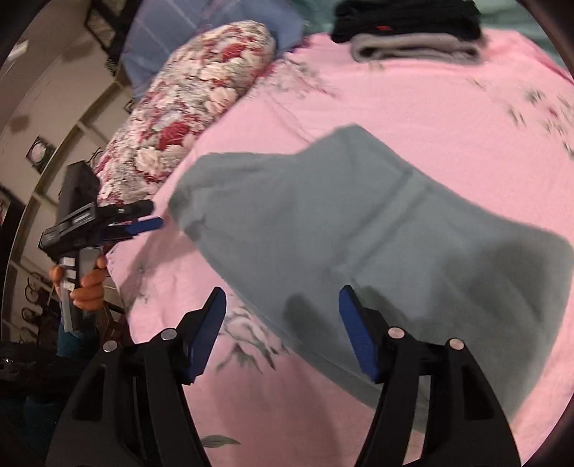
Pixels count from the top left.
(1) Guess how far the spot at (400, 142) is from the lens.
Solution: 7.2 inches.
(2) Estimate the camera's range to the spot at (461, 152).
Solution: 5.6 inches.
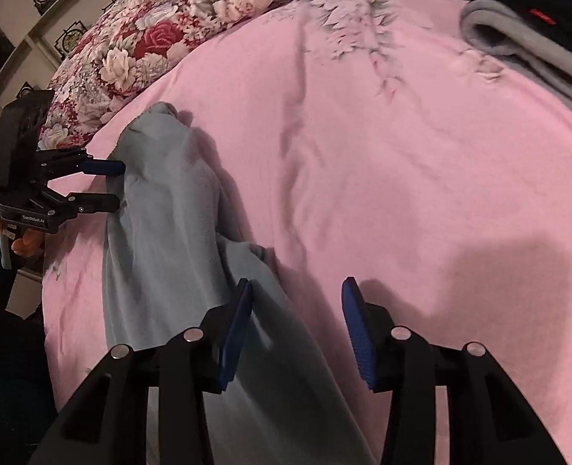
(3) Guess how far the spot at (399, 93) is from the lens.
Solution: 6.5 inches.
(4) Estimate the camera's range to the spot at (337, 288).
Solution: 5.4 inches.
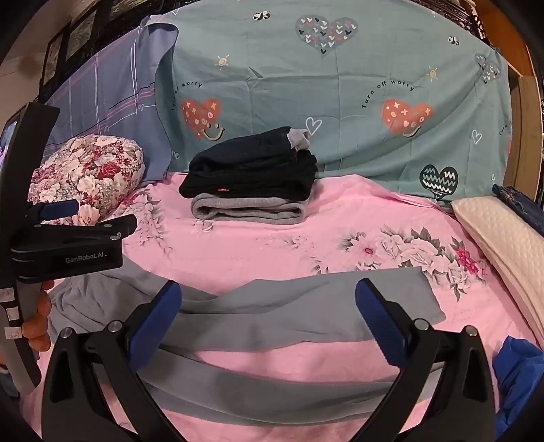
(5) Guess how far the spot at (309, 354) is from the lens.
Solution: 7.7 inches.
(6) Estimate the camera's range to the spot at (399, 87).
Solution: 15.4 inches.
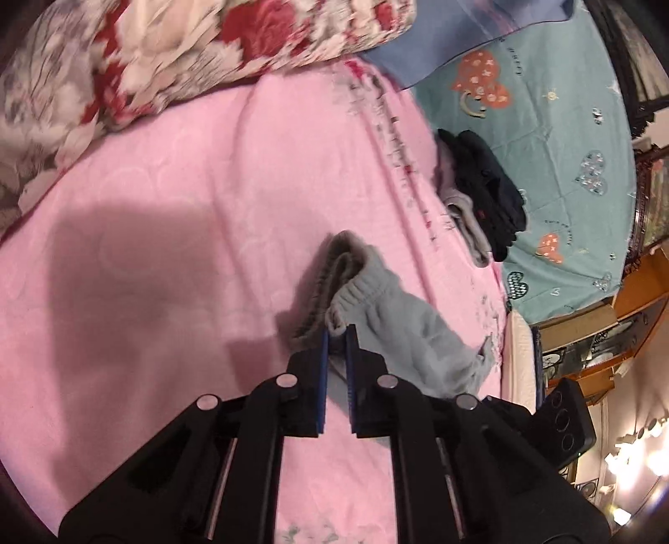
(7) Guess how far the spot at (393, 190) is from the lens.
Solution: 12.1 inches.
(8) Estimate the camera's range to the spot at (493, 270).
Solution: 28.8 inches.
